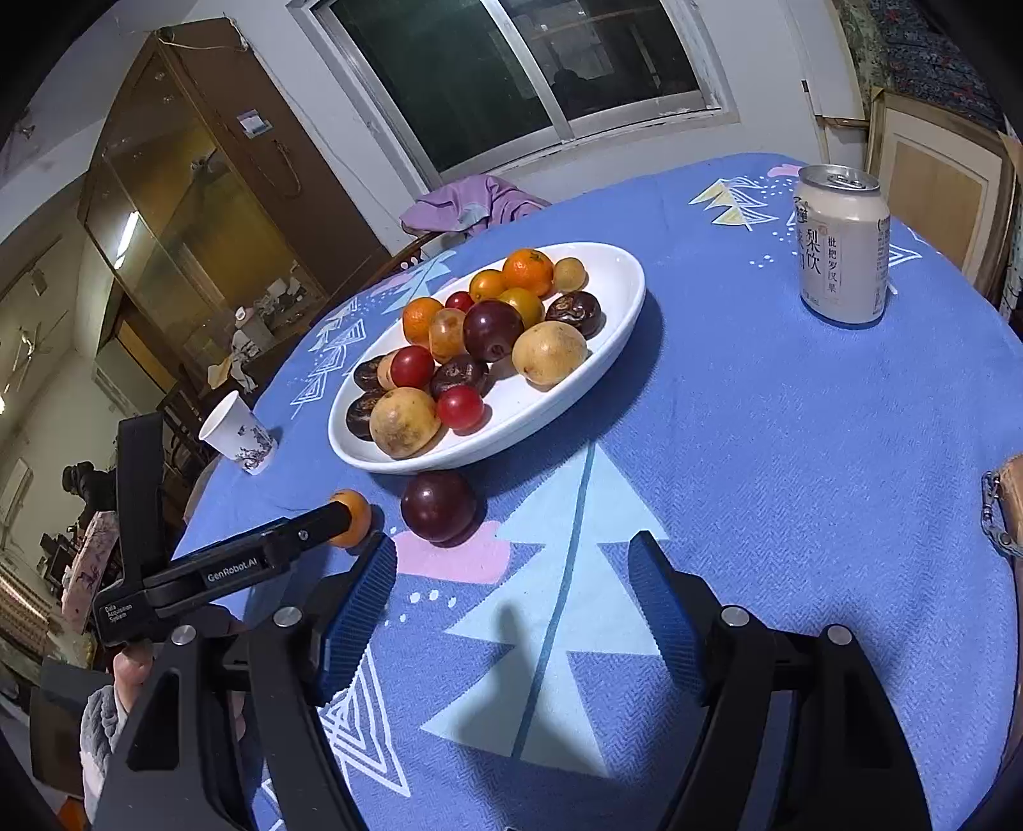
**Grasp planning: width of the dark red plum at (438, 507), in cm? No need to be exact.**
4 cm

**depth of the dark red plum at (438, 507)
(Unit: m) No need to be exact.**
0.19 m

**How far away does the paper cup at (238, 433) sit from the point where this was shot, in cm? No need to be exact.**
36 cm

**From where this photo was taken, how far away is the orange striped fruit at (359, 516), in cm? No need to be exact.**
22 cm

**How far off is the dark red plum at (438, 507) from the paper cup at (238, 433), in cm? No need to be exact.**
31 cm

